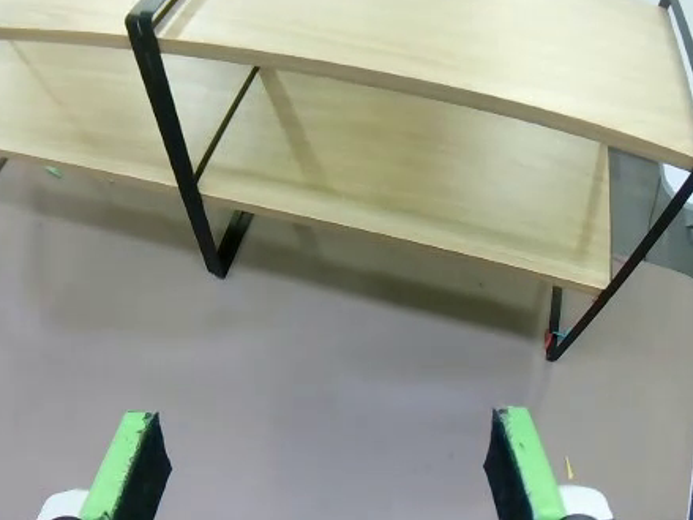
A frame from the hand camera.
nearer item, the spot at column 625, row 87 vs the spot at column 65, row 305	The spot at column 625, row 87
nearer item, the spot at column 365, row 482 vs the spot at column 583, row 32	The spot at column 583, row 32
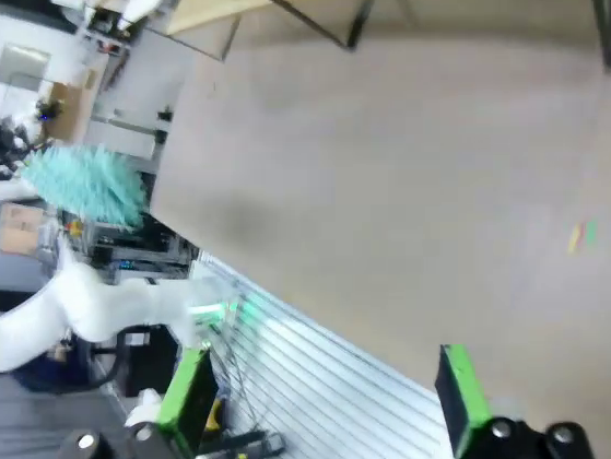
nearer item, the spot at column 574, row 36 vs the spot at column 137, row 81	The spot at column 574, row 36
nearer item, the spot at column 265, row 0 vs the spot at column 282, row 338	The spot at column 265, row 0
